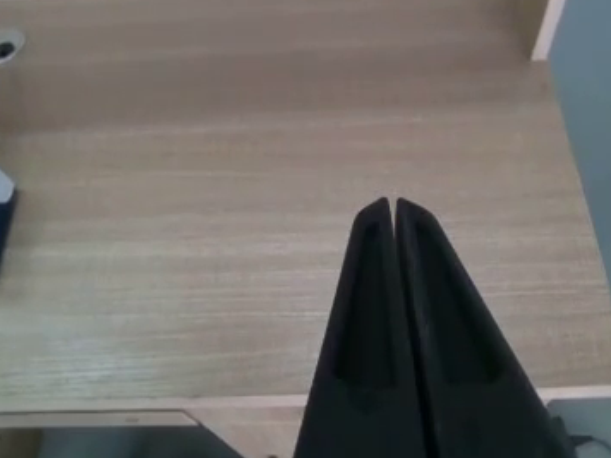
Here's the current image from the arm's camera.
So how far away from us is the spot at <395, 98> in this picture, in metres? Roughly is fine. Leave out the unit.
0.55
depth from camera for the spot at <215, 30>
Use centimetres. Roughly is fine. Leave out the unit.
62
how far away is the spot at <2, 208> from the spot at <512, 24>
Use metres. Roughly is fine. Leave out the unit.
0.53
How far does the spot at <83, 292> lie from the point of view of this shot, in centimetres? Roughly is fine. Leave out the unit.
47
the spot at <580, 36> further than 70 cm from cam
Yes
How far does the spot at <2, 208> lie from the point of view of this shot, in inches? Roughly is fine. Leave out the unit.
20
